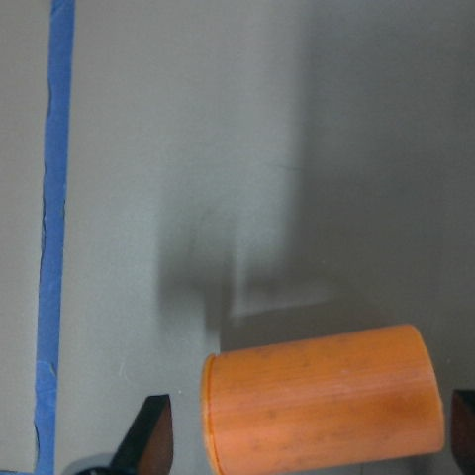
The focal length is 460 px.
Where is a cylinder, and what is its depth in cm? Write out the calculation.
Location: (322, 397)
Edges: (203, 420), (437, 386)
Size in pixels = √((437 − 203)² + (420 − 386)²) = 236 px
True size ≈ 8.0 cm
Depth = focal length × true size / size in pixels = 460 × 8.0 / 236 = 15.6 cm
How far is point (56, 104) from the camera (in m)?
0.185
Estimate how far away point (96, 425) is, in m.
0.202
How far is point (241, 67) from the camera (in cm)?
18.1
